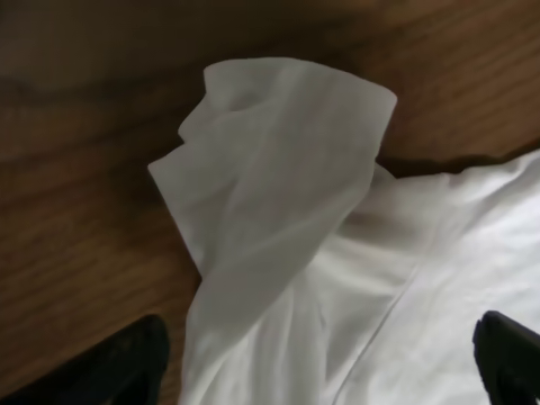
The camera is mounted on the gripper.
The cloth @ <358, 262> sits 5.6 centimetres from the gripper's fingertips.
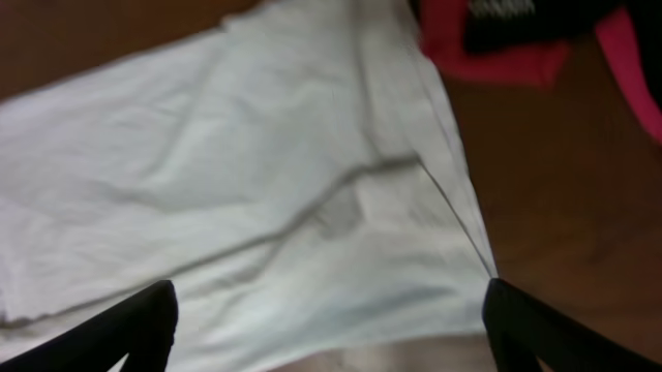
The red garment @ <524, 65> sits 23.7 centimetres from the gripper's fingertips.
